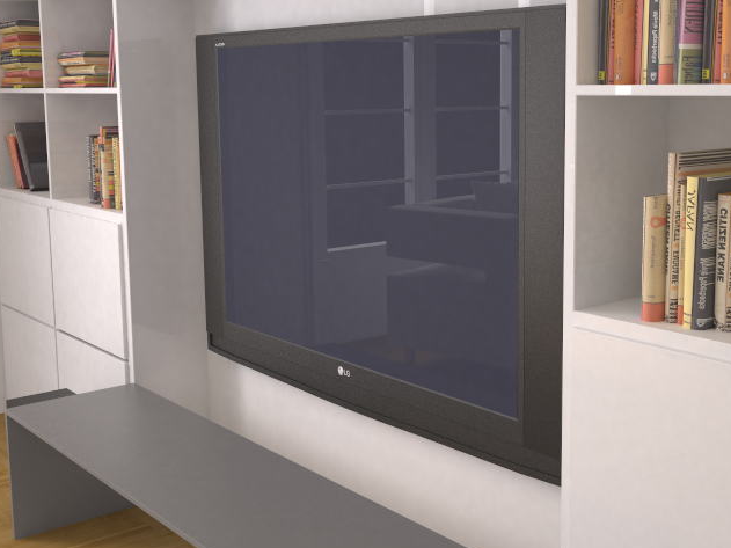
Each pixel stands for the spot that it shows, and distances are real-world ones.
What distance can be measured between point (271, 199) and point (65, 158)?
129 cm

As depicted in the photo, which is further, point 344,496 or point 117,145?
point 117,145

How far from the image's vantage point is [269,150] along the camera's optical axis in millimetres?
3126

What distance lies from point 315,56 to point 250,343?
99 centimetres

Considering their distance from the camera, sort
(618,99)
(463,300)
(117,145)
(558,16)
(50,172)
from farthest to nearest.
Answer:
(50,172), (117,145), (463,300), (558,16), (618,99)

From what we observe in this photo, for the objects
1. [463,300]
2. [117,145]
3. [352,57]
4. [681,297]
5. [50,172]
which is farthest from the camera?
[50,172]

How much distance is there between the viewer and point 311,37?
9.43 feet

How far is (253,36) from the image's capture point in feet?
10.2

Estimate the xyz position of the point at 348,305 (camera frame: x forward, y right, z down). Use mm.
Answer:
(2893, -48, 87)

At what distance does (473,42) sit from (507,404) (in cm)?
85

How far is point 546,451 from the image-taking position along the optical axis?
2334 mm

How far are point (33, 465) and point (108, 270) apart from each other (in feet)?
2.28

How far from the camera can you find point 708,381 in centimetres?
170

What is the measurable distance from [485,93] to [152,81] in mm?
1550

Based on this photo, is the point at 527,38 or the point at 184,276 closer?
the point at 527,38

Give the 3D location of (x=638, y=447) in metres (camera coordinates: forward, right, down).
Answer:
(1.83, 0.49, 0.31)

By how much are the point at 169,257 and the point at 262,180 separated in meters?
0.63

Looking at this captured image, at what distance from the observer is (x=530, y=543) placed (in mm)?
2536

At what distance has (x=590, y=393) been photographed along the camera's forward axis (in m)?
1.91

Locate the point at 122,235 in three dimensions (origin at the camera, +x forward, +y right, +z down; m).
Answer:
(3.56, -0.83, -0.13)

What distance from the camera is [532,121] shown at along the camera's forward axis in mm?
2238

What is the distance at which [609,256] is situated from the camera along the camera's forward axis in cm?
199

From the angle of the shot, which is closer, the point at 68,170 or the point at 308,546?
the point at 308,546
